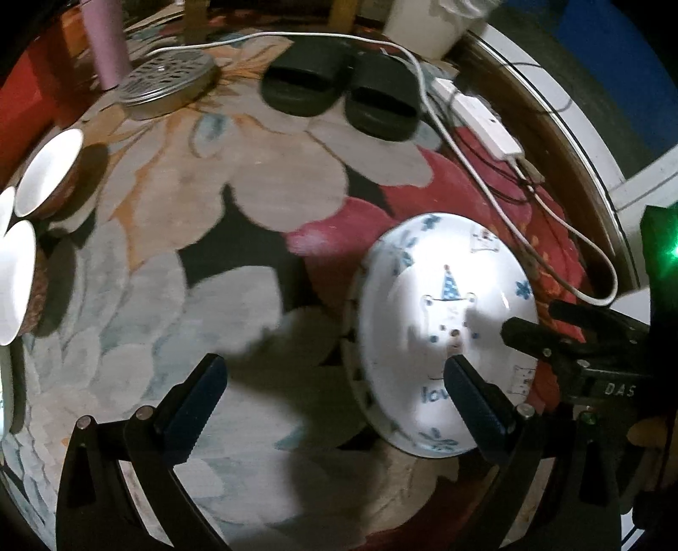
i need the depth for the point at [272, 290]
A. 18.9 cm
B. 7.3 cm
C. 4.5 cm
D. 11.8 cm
A

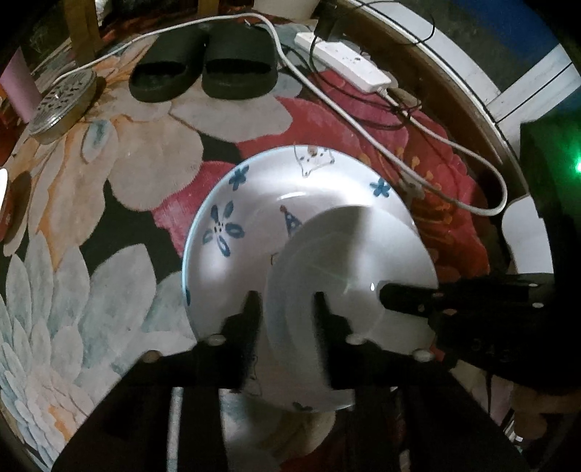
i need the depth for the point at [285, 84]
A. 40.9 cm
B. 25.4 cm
B

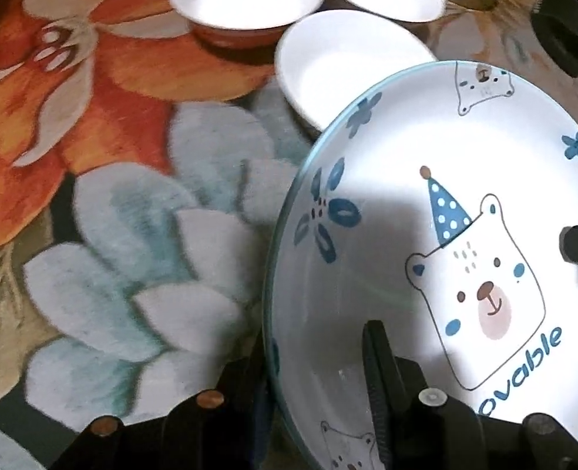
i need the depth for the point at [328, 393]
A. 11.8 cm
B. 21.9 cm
A

